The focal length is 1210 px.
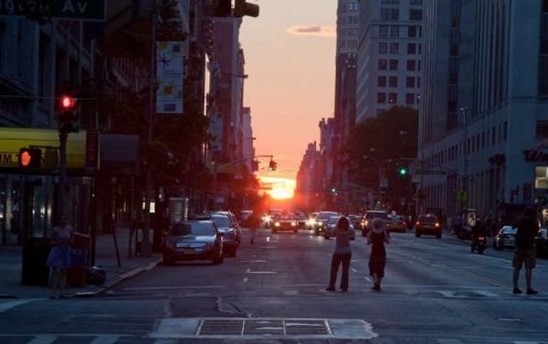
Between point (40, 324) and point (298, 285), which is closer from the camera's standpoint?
point (40, 324)

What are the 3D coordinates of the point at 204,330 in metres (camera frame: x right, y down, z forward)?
(-1.05, 2.38, 18.26)

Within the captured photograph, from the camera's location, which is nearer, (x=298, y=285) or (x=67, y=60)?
(x=298, y=285)

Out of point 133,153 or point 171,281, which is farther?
point 133,153

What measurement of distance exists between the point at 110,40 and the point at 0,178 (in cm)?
709

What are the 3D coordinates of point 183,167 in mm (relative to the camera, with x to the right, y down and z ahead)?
(-3816, -191, 51253)

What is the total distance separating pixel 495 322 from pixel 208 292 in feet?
27.1

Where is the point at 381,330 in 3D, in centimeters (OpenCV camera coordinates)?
(163, 239, 1833)

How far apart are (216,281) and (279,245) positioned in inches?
1219

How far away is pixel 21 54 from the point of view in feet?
162

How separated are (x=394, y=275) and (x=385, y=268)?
13.3ft

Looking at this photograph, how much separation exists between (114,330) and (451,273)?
20.6 m

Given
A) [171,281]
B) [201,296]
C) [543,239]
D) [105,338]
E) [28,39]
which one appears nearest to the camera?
[105,338]

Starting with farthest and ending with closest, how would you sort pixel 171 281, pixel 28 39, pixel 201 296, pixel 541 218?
pixel 541 218, pixel 28 39, pixel 171 281, pixel 201 296

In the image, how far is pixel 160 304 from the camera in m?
23.1

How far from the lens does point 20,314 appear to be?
20.5 meters

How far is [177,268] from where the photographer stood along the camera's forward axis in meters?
39.0

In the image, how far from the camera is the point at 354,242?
70.6m

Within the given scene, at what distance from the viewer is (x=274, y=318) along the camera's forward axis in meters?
20.1

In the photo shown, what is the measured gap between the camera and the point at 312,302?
77.6 ft

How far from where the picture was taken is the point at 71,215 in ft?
203

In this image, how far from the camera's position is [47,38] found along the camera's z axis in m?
53.5

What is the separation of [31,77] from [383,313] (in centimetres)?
3214
